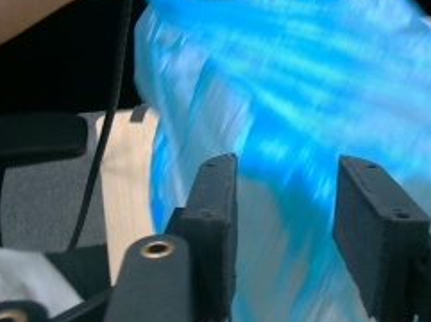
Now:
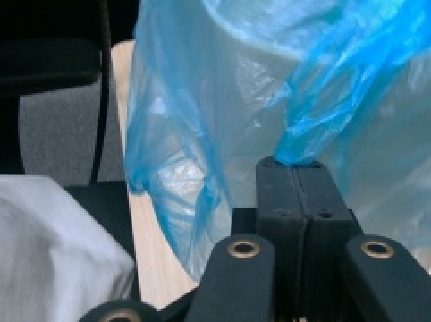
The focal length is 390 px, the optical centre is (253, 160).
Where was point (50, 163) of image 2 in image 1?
[22, 226]
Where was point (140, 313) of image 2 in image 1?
on the gripper
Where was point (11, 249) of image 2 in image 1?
out of view
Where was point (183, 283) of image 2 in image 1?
out of view
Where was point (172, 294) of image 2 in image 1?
out of view
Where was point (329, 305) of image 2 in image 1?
on the gripper
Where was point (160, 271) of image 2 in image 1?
out of view
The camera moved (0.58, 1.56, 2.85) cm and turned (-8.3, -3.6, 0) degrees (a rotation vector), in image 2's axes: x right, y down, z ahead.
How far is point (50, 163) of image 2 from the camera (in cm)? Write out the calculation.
Same point in image 1: (22, 226)
Lens distortion: small
With the camera's turn undone = (22, 226) rotated by (8.3, 3.6, 0) degrees = (57, 168)
Shift in x = 57 − 50 = 7 px, too small to triangulate
Estimated depth ≈ 122.4 cm
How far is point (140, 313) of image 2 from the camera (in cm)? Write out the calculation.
Same point in image 1: it moves with the camera, so can't triangulate
Estimated depth ≈ 5.9 cm
